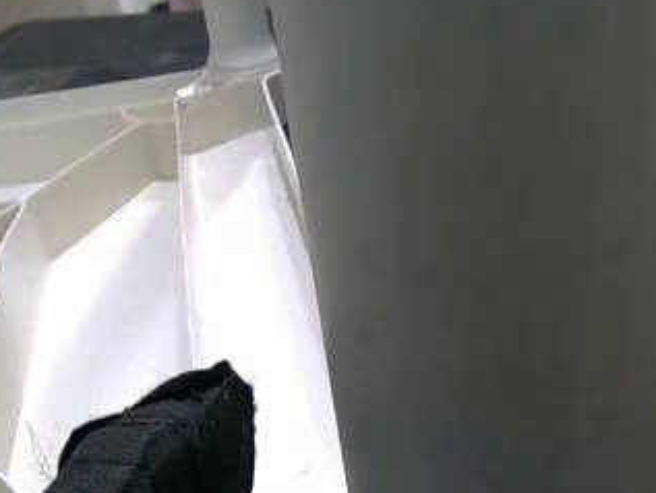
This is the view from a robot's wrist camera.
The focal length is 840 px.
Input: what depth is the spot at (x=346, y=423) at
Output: The distance between the camera and the spot at (x=346, y=423) comes out to 8.4 cm.
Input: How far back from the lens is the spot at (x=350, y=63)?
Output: Seen from the camera, the spot at (x=350, y=63) lies at a depth of 6.4 cm.
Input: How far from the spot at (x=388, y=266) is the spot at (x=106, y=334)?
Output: As the crow flies, the spot at (x=106, y=334) to the spot at (x=388, y=266) is 28.2 cm.
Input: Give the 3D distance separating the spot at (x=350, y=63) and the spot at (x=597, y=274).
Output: distance from the spot at (x=350, y=63) to the spot at (x=597, y=274) is roughly 2.5 cm
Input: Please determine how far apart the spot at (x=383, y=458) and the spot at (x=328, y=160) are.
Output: The real-world distance between the spot at (x=383, y=458) and the spot at (x=328, y=160) is approximately 3.0 cm.
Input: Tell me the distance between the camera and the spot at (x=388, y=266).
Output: The distance between the camera and the spot at (x=388, y=266) comes out to 7.0 cm.
